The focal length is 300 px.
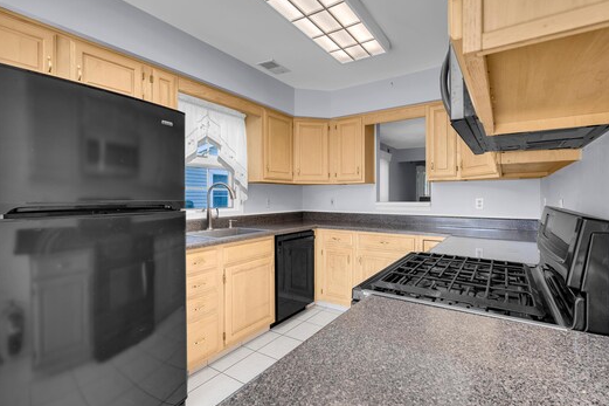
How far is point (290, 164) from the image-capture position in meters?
3.69

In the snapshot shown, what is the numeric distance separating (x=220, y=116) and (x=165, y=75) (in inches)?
31.3

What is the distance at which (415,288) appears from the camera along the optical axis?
110cm

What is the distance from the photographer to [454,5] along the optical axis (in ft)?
1.39

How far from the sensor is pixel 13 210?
1.13 metres

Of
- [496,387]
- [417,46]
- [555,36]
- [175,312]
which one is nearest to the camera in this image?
[555,36]

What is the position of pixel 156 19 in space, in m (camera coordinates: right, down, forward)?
(-1.10, -1.37, 2.27)

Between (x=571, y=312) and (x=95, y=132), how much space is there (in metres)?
1.82

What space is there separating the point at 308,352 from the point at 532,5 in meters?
0.70

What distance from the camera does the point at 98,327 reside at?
136 cm

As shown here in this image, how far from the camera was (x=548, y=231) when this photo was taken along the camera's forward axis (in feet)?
4.00

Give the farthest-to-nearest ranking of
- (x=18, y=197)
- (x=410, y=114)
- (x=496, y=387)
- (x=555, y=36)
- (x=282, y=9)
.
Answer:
(x=410, y=114) > (x=282, y=9) > (x=18, y=197) > (x=496, y=387) > (x=555, y=36)

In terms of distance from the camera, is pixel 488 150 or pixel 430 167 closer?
pixel 488 150

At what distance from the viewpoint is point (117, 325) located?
143 centimetres

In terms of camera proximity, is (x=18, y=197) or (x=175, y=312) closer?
(x=18, y=197)

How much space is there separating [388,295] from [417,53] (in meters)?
2.54

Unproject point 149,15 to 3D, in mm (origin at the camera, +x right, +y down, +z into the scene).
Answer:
(-1131, -1367, 2223)

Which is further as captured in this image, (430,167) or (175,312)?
(430,167)

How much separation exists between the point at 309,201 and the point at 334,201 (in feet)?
1.27

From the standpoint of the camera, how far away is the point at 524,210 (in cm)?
288

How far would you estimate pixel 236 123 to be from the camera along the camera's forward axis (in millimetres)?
3285

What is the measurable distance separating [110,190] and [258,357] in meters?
1.75

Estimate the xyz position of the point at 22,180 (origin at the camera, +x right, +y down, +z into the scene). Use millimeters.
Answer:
(-1032, -83, 1141)
